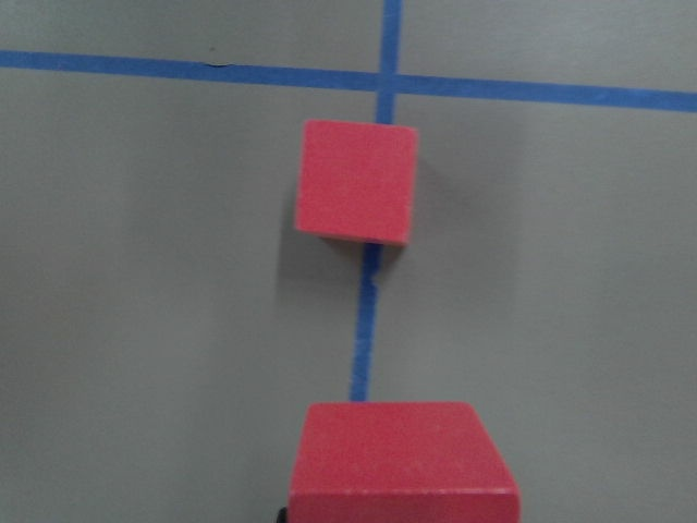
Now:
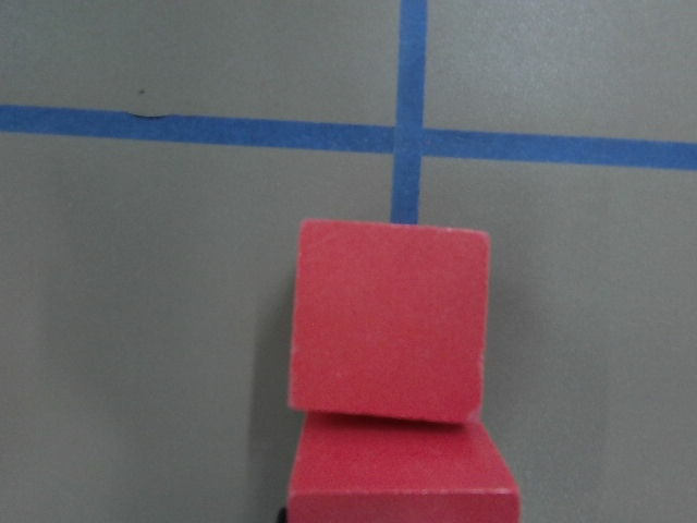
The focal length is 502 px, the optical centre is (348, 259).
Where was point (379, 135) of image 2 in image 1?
[367, 79]
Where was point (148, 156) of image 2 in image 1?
[216, 92]
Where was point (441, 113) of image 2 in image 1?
[410, 64]
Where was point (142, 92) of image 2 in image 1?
[212, 49]
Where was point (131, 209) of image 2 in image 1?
[204, 127]
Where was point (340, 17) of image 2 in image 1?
out of view
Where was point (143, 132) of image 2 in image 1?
[212, 76]
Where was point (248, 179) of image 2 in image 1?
[280, 107]
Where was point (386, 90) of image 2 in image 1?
[373, 48]
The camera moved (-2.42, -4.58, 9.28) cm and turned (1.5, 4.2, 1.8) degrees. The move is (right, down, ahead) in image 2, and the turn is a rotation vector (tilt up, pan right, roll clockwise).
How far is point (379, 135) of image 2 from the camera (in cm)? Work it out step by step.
Same point in image 1: (367, 79)
Lens distortion: small
Corrected for the turn = (367, 79) rotated by (-1.5, -4.2, -1.8) degrees = (325, 94)
Disparity in x = 325 - 379 = -54 px
Pixels from centre = 325 - 348 = -23 px
Depth = (focal length × move right - pixels from centre × move ahead) / disparity = (502 × (-2.42) - (-23) × 9.28) / (-54) = (-1214.84 - (-213.44)) / (-54) = -1001.4 / (-54) = 18.5 cm
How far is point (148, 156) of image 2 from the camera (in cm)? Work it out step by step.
Same point in image 1: (216, 92)
Lens distortion: small
Corrected for the turn = (216, 92) rotated by (-1.5, -4.2, -1.8) degrees = (172, 108)
Disparity in y = 108 - 156 = -48 px
Pixels from centre = 108 - 259 = -151 px
Depth = (focal length × move down - pixels from centre × move ahead) / disparity = (502 × (-4.58) - (-151) × 9.28) / (-48) = (-2299.16 - (-1401.28)) / (-48) = -897.88 / (-48) = 18.7 cm
